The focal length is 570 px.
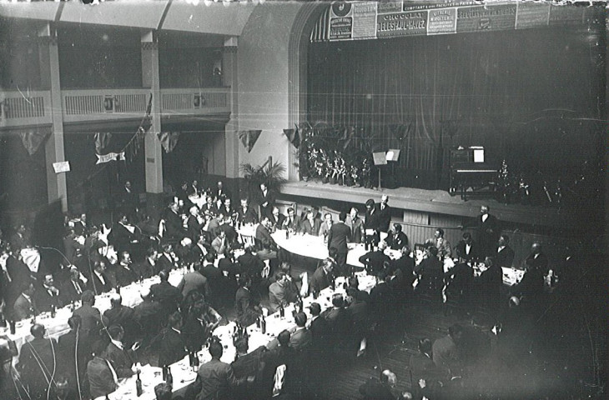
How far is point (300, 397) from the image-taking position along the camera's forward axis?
755cm

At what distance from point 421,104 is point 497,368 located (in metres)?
11.0

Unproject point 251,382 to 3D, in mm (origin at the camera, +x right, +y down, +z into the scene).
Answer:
(-640, 2203, 6926)

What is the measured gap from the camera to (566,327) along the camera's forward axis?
706 centimetres

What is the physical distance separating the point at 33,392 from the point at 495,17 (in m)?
12.6

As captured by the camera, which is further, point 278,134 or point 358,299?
point 278,134

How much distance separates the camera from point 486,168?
12719 mm

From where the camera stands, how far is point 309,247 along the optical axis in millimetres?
11508

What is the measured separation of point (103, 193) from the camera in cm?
1482

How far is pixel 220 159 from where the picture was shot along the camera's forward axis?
1608 cm

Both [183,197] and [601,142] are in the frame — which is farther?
[183,197]

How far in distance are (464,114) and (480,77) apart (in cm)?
160

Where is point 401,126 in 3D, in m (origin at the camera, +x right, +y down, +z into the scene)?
(2.86, -2.18, 16.89)

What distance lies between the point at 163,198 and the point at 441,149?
791 centimetres

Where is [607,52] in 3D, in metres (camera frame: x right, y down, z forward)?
(2.98, -1.46, 5.64)

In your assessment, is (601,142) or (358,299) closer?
(601,142)

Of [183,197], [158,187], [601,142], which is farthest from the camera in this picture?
[158,187]

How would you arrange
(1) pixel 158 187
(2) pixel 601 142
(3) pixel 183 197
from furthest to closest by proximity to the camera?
(1) pixel 158 187, (3) pixel 183 197, (2) pixel 601 142

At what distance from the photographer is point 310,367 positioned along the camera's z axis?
7742 millimetres

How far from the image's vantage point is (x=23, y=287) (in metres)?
8.16

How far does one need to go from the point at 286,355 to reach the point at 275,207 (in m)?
6.64

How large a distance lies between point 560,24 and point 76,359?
10125 millimetres

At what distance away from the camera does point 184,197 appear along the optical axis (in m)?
12.9
